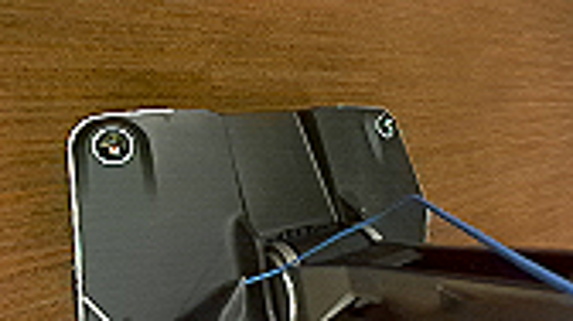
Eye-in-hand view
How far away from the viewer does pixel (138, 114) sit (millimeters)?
About 471mm.
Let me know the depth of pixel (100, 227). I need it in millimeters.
About 412mm.
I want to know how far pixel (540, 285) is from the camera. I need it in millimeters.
About 190mm.
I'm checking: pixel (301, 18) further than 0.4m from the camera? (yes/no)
Yes
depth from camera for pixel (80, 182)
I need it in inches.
Roughly 16.3in.
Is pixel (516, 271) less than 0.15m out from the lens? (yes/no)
No
